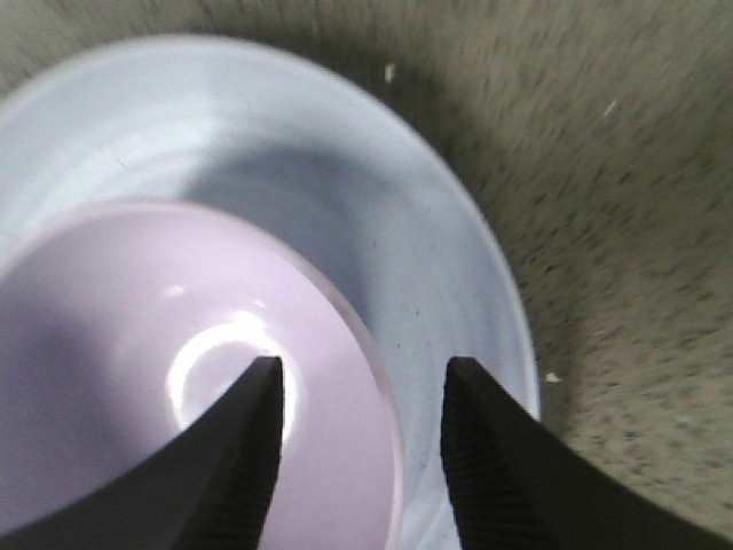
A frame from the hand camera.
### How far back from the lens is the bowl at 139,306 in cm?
~18.6 cm

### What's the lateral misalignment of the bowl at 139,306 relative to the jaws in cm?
left: 7.4 cm

